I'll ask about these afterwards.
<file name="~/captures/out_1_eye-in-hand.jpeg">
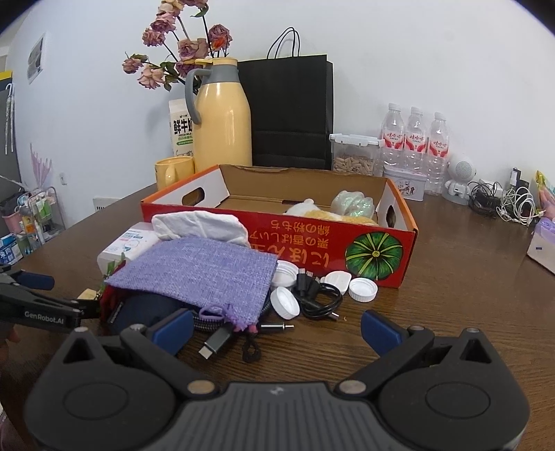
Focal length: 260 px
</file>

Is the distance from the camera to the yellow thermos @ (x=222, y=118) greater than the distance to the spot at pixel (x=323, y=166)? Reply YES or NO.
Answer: NO
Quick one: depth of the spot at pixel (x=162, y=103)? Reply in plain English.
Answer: Somewhere near 767 mm.
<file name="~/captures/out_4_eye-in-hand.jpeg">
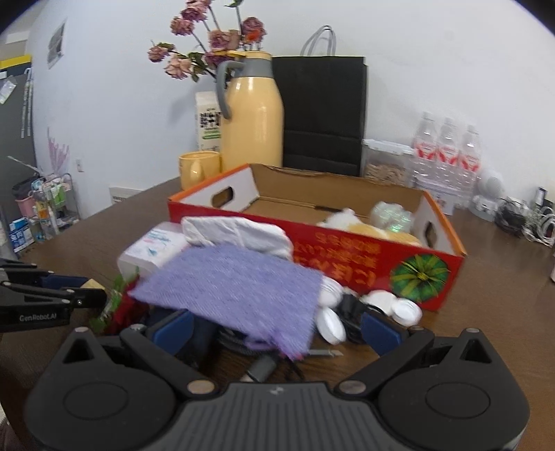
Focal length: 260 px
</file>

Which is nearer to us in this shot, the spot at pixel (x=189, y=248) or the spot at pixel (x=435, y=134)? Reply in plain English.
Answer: The spot at pixel (x=189, y=248) is nearer the lens.
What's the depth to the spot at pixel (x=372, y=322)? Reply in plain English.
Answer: Close to 116 mm.
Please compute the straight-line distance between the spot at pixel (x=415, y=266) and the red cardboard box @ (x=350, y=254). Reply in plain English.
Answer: Approximately 64 mm.
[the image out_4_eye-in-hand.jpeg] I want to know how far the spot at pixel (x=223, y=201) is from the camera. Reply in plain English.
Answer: 392 mm or so.
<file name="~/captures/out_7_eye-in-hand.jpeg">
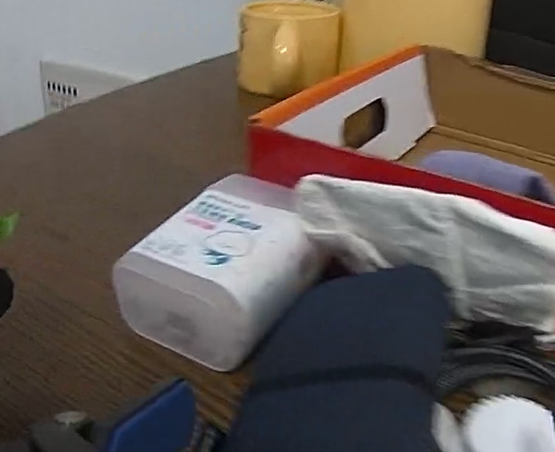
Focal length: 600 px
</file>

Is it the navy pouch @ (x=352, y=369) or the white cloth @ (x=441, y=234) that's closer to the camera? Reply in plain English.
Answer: Looks like the navy pouch.
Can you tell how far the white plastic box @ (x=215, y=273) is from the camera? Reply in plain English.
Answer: I'd estimate 228 mm.
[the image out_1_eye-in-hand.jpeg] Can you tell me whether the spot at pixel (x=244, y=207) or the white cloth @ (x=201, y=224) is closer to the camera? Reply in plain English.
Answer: I'd say the white cloth @ (x=201, y=224).
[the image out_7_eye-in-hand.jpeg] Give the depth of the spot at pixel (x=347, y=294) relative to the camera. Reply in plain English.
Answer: Roughly 226 mm from the viewpoint.
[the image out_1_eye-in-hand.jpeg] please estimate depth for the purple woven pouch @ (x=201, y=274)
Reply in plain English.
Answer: I'd say 204 mm.
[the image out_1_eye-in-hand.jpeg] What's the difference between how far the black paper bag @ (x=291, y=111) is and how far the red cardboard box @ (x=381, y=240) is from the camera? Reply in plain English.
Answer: Roughly 325 mm farther from the camera.
